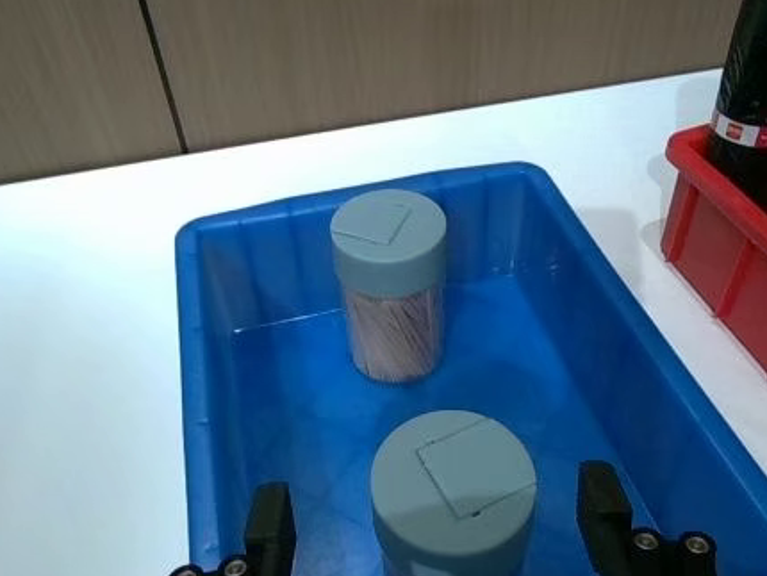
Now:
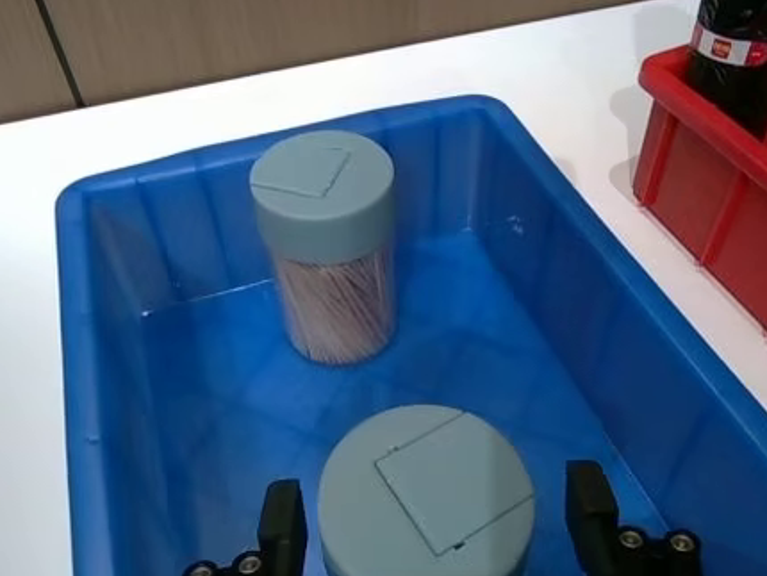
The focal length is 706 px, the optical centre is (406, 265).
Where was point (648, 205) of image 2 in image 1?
[673, 261]
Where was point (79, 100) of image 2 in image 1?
[184, 147]
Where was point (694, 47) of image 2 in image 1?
[712, 128]
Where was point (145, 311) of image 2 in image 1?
[237, 329]
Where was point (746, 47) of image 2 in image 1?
[755, 131]
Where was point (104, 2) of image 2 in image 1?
[212, 67]
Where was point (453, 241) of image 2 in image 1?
[497, 285]
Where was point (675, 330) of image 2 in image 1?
[668, 368]
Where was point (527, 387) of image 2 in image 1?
[551, 413]
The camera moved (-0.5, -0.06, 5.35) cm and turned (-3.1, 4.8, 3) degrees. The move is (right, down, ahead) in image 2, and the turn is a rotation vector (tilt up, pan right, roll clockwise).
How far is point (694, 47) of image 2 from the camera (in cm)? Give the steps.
In image 1: (712, 128)
Lens distortion: small
Without the rotation = (712, 128) rotated by (3.1, -4.8, -3) degrees = (639, 79)
Shift in x = 639 - 694 = -55 px
Pixels from centre = 639 - 406 = 233 px
Depth = (focal length · move right - pixels from centre · move ahead) / shift = (706 · (-0.5) - 233 · 5.35) / (-55) = (-353 - 1246.55) / (-55) = -1599.55 / (-55) = 29.1 cm
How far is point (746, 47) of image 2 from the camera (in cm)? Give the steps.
In image 1: (755, 131)
Lens distortion: small
Without the rotation = (755, 131) rotated by (3.1, -4.8, -3) degrees = (680, 80)
Shift in x = 680 - 746 = -66 px
Pixels from centre = 680 - 406 = 274 px
Depth = (focal length · move right - pixels from centre · move ahead) / shift = (706 · (-0.5) - 274 · 5.35) / (-66) = (-353 - 1465.9) / (-66) = -1818.9 / (-66) = 27.6 cm
